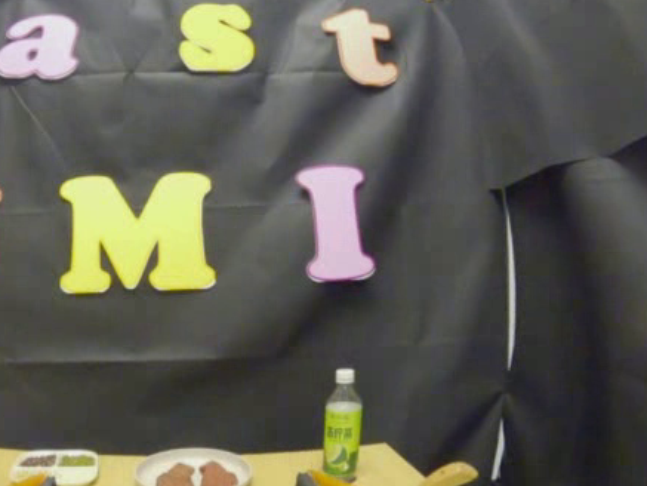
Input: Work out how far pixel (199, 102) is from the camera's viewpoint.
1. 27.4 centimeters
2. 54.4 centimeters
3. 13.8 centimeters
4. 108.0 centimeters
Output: 4
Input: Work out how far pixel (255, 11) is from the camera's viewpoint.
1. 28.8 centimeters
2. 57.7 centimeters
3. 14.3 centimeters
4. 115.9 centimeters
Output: 4
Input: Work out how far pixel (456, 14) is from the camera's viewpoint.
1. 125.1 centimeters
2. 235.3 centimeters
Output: 1
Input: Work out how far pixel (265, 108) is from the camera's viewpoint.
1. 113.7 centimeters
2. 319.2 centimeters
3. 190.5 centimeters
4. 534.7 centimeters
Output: 1
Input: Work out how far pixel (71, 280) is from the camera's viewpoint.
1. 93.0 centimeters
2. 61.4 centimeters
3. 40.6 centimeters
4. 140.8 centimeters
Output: 1
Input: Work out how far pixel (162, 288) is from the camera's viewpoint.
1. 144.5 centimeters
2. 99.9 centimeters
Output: 2
